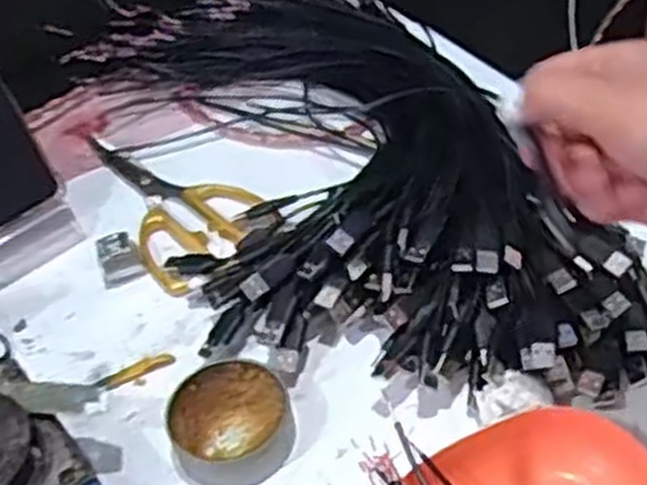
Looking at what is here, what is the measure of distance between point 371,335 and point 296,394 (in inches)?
2.27

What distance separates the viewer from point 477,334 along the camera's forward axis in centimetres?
49.6

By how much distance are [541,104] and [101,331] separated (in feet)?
1.045

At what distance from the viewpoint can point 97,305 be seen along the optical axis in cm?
57.9

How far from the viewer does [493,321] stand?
1.630ft

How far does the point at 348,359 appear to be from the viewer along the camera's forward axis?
530 millimetres

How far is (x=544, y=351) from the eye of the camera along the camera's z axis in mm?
471

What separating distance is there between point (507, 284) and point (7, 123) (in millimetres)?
332

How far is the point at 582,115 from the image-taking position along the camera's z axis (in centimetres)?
34.9

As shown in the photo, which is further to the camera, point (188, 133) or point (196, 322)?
point (188, 133)

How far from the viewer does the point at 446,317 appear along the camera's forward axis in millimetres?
501

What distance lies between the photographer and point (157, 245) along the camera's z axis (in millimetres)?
607

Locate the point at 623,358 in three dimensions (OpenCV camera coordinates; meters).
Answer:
(0.167, 0.065, 0.497)

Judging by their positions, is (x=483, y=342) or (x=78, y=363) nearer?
(x=483, y=342)

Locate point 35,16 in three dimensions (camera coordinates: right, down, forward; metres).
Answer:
(-0.207, -0.163, 0.682)

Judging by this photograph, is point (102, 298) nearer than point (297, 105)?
Yes

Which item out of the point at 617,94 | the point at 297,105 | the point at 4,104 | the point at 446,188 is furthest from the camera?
the point at 297,105

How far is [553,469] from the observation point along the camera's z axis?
0.449 metres

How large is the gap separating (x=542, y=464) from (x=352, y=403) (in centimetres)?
11.3

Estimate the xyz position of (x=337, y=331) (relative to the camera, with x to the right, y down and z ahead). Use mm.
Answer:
(8, 53, 542)

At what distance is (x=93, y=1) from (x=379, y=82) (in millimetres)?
227

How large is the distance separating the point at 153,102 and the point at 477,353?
0.342m

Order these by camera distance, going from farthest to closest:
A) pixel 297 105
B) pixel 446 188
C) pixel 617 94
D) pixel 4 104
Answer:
pixel 297 105, pixel 4 104, pixel 446 188, pixel 617 94
